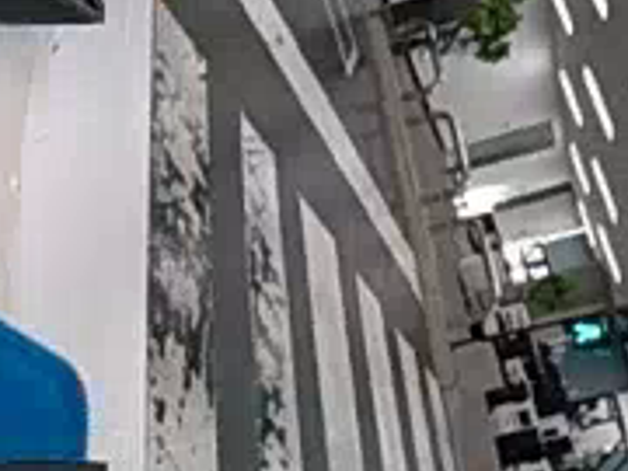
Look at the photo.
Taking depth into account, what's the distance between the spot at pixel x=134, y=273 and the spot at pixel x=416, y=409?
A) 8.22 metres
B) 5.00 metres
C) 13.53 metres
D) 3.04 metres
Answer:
B)
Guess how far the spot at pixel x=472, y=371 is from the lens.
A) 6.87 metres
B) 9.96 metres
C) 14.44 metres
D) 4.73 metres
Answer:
A)
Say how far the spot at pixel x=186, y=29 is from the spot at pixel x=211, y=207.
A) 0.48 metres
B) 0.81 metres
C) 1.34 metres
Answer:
B)
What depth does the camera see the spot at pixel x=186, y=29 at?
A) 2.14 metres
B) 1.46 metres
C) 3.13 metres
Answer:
C)
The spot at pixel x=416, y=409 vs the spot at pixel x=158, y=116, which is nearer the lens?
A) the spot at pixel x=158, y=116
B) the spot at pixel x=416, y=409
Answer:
A)
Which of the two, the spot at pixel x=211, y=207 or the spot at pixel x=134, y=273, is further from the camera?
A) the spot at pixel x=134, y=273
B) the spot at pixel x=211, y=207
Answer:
B)
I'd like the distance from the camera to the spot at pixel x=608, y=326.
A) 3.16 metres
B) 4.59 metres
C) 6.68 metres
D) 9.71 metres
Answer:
C)
